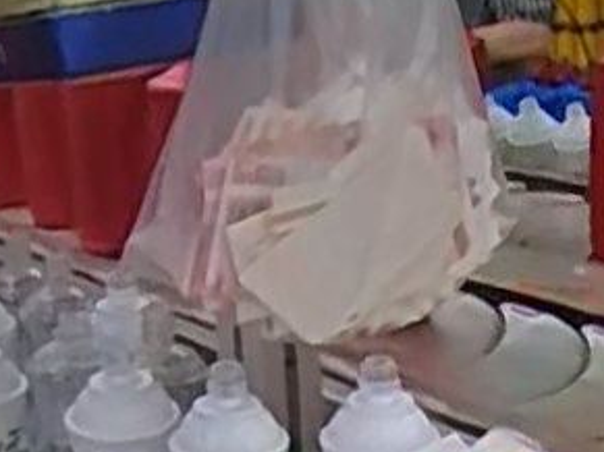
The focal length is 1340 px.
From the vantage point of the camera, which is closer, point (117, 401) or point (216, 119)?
point (216, 119)

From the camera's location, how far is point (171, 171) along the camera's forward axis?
0.584 m

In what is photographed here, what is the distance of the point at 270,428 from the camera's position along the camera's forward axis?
63.3 cm

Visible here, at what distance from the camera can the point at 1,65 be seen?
59.5 cm

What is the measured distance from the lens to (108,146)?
3.826 ft

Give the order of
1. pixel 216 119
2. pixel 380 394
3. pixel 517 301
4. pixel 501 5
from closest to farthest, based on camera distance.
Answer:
pixel 216 119
pixel 380 394
pixel 517 301
pixel 501 5

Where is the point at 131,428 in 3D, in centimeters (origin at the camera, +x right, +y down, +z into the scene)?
(-8.2, 9.8, 65.4)

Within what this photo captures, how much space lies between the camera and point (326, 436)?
0.644m

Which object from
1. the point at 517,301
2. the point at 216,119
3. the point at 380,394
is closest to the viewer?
the point at 216,119

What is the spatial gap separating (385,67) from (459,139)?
0.059 m

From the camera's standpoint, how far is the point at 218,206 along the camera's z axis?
584 millimetres

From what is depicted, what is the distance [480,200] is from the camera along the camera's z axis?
0.658 m

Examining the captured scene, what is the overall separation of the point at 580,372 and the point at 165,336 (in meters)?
0.284

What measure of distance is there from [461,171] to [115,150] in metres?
0.589

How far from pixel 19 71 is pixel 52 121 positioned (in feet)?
1.618

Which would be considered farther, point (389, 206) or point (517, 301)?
point (517, 301)

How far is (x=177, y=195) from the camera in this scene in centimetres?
58.5

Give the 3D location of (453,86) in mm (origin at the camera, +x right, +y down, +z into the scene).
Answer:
(70, -65, 620)

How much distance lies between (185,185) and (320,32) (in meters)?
0.094

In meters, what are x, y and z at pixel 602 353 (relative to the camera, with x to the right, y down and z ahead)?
(0.194, 0.082, 0.866)

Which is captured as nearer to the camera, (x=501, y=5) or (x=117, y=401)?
(x=117, y=401)

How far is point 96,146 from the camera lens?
1151 mm

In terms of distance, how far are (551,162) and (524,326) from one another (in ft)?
1.354
